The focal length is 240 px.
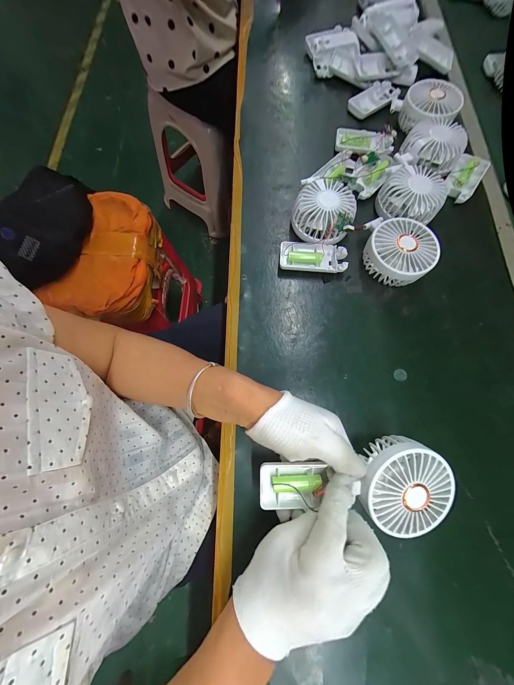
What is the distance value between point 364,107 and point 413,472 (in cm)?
58.3

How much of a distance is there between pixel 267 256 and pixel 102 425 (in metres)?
0.300

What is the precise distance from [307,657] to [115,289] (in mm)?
595

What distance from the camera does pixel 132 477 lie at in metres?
0.276

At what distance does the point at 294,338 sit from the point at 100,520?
10.59 inches

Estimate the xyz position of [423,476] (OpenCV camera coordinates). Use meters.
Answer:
(0.156, 0.126, 0.221)

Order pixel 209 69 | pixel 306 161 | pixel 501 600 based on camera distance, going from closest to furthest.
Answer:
pixel 501 600 < pixel 306 161 < pixel 209 69

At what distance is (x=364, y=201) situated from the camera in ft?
1.225

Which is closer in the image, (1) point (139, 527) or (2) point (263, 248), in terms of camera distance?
(1) point (139, 527)

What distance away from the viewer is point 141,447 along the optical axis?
0.956 feet

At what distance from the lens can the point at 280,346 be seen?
0.318m

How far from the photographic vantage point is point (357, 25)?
1.493ft

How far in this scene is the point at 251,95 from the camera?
0.475 m

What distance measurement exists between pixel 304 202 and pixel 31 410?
36.9 cm

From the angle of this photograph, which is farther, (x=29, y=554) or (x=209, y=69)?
(x=209, y=69)

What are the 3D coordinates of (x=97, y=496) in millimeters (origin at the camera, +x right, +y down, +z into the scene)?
(-145, 140, 214)

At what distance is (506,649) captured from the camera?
228 millimetres

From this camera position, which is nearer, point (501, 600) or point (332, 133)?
point (501, 600)

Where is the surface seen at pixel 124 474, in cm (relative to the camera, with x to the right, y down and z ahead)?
(-15.0, 14.9, 26.7)

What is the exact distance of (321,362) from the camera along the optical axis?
31.1 centimetres

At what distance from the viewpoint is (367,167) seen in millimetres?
379

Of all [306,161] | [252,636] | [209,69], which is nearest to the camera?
[252,636]

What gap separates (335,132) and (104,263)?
50.6cm
